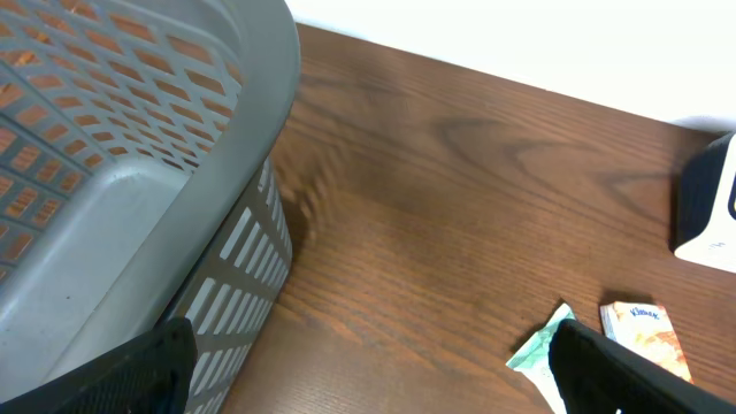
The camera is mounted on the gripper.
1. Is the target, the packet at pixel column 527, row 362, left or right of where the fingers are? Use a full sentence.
To line up with the packet at pixel column 527, row 362, the gripper must shift right.
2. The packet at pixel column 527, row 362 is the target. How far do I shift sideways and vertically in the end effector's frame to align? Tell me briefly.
Shift 5.9 in to the right and 8.5 in down.
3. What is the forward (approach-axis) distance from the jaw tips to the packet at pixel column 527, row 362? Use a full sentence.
The axial distance from the jaws to the packet at pixel column 527, row 362 is 7.2 in.
